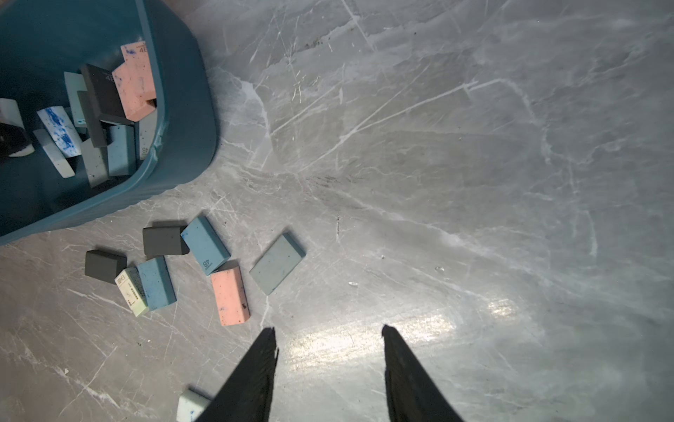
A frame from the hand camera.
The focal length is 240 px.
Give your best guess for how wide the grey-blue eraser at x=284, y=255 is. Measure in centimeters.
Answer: 2.5 centimeters
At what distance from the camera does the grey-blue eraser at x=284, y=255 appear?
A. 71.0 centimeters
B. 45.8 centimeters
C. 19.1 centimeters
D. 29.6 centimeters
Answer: C.
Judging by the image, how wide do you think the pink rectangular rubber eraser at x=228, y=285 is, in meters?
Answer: 0.027 meters
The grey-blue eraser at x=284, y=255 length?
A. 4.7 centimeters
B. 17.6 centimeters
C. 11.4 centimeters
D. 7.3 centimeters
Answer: A.
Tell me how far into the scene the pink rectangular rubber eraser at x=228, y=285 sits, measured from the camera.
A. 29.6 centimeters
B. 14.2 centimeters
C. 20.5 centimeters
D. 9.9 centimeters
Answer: C.
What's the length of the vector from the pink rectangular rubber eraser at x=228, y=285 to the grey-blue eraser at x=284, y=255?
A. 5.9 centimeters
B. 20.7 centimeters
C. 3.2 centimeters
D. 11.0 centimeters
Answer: A.
